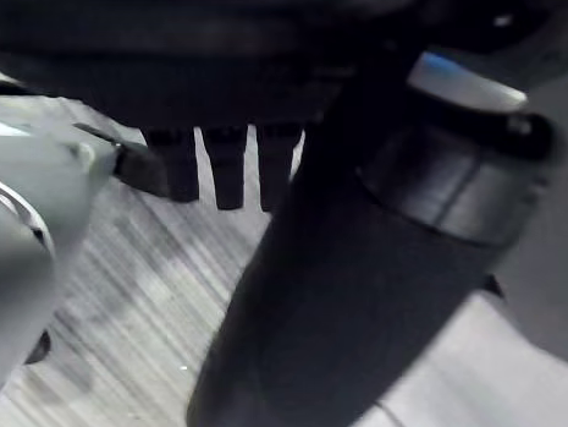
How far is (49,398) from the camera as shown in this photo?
2.108 feet

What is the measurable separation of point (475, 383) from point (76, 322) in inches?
25.73

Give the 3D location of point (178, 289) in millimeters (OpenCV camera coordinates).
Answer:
(-196, 142, 673)

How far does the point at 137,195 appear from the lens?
61.8cm

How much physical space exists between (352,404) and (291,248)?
28 millimetres

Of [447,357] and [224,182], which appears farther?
[447,357]

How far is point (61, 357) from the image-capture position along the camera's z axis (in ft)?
2.083

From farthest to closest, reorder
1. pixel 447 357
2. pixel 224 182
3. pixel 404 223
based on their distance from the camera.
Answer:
pixel 447 357, pixel 224 182, pixel 404 223

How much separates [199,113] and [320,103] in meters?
0.023

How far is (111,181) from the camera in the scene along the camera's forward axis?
0.602m

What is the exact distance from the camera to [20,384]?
0.624 metres

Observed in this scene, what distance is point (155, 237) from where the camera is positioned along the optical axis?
0.642m

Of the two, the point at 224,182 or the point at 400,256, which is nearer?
the point at 400,256

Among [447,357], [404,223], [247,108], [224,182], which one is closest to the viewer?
[404,223]

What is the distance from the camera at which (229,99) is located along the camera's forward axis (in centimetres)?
6.8

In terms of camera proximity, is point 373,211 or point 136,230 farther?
point 136,230

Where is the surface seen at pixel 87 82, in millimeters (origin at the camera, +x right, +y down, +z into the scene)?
(-34, -22, 62)

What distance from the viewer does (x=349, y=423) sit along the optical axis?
6.7 centimetres

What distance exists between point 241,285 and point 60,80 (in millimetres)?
47

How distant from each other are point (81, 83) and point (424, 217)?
5.9 centimetres

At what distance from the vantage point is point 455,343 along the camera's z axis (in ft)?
2.048

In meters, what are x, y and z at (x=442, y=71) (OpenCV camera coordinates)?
(0.021, -0.018, 0.050)

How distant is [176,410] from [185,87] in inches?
31.57
